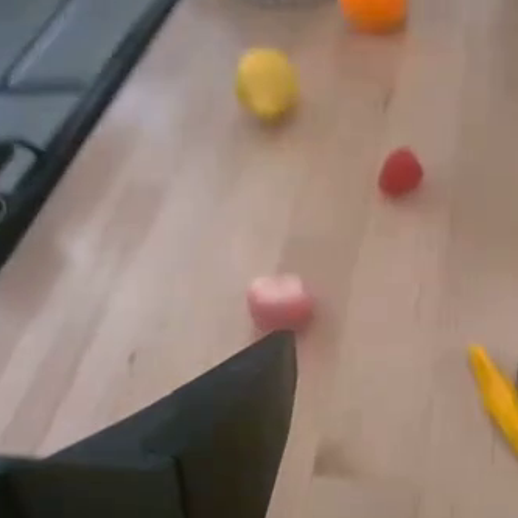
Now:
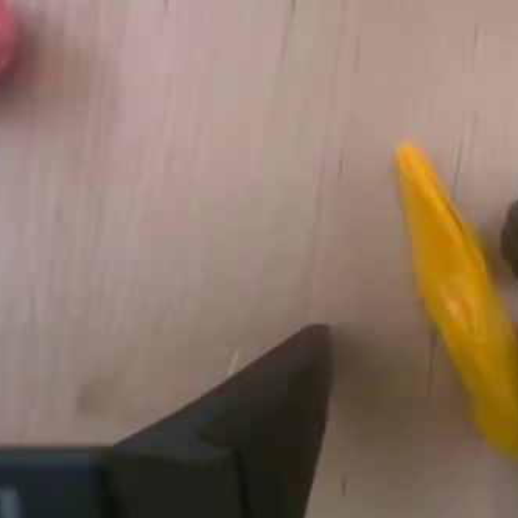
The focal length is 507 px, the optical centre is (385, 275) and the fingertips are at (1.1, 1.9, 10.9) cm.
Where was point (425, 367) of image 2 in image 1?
[490, 447]
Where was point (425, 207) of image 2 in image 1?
[484, 367]
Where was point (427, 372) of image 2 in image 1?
[491, 450]
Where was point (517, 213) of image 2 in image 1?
out of view
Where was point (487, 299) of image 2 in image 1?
out of view
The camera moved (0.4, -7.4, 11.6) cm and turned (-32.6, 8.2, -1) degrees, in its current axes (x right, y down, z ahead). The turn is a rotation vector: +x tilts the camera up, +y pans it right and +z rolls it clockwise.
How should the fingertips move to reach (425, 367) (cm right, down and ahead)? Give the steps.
In image 1: (490, 447)
Lens distortion: small
Corrected for the turn = (490, 447) rotated by (32.6, -8.2, 1) degrees = (412, 150)
Shift in y = 150 - 367 = -217 px
Pixels from centre = 150 - 275 = -125 px
Depth = (focal length * move down - pixels from centre * move ahead) / shift = (507 * (-7.4) - (-125) * 11.6) / (-217) = (-3751.8 - (-1450)) / (-217) = -2301.8 / (-217) = 10.6 cm
Right of the camera = (x - centre x) * depth / focal length = (425 - 385) * 10.6 / 507 = 0.8 cm
Down from the camera = (y - centre y) * depth / focal length = (367 - 275) * 10.6 / 507 = 1.9 cm
Offset = (right, down, depth) - fingertips = (0.8, 1.9, 10.6) - (1.1, 1.9, 10.9) = (-0.3, 0.0, -0.3) cm
Between the fingers? yes
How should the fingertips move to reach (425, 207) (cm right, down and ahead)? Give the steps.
In image 1: (484, 367)
Lens distortion: small
Corrected for the turn = (484, 367) rotated by (32.6, -8.2, 1) degrees = (413, 69)
Shift in y = 69 - 207 = -138 px
Pixels from centre = 69 - 275 = -206 px
Depth = (focal length * move down - pixels from centre * move ahead) / shift = (507 * (-7.4) - (-206) * 11.6) / (-138) = (-3751.8 - (-2389.6)) / (-138) = -1362.2 / (-138) = 9.9 cm
Right of the camera = (x - centre x) * depth / focal length = (425 - 385) * 9.9 / 507 = 0.8 cm
Down from the camera = (y - centre y) * depth / focal length = (207 - 275) * 9.9 / 507 = -1.3 cm
Offset = (right, down, depth) - fingertips = (0.8, -1.3, 9.9) - (1.1, 1.9, 10.9) = (-0.3, -3.2, -1.0) cm
Between the fingers? no
